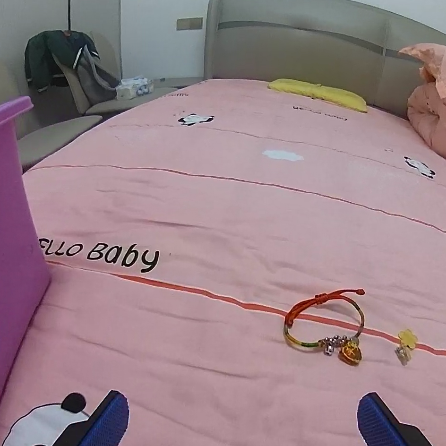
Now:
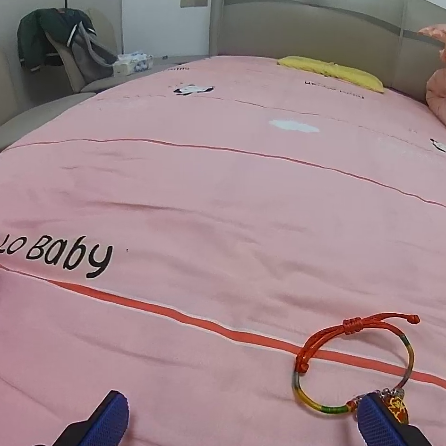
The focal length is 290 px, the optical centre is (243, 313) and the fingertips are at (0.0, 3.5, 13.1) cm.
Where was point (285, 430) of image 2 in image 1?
[280, 358]
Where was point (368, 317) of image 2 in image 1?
[331, 292]
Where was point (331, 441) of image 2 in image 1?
[309, 366]
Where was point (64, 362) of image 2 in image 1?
[132, 325]
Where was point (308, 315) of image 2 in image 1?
[293, 294]
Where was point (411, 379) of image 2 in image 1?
[364, 333]
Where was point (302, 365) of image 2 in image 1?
[289, 321]
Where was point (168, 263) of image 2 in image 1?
[198, 262]
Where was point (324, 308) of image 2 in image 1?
[304, 290]
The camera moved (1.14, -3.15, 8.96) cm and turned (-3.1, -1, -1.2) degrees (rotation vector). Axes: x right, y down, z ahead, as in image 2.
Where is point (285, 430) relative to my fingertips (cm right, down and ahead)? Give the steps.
Same point in image 1: (280, 358)
Lens distortion: too large to triangulate
Estimated depth ~ 12.5 cm
Right of the camera ~ 1.9 cm
Down from the camera ~ 5.4 cm
From the fingertips = (right, down, depth) - fingertips = (1.9, 5.4, 12.5) - (0.0, 3.5, 13.1) = (1.9, 1.9, -0.6) cm
Is that point where the fingertips would close? maybe
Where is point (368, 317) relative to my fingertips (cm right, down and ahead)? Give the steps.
Same point in image 1: (331, 292)
Lens distortion: small
With the camera's turn undone = (331, 292) rotated by (3.1, 1, 1.2) degrees = (338, 278)
Parallax in y = 278 - 317 = -39 px
Pixels from centre = 278 - 313 = -35 px
Depth = (focal length * move down - pixels from centre * move ahead) / parallax = (290 * (-3.15) - (-35) * 8.96) / (-39) = (-913.5 - (-313.6)) / (-39) = -599.9 / (-39) = 15.4 cm
Right of the camera ~ 7.1 cm
Down from the camera ~ 0.2 cm
From the fingertips = (right, down, depth) - fingertips = (7.1, 0.2, 15.4) - (0.0, 3.5, 13.1) = (7.1, -3.3, 2.3) cm
Is that point where the fingertips would close? no
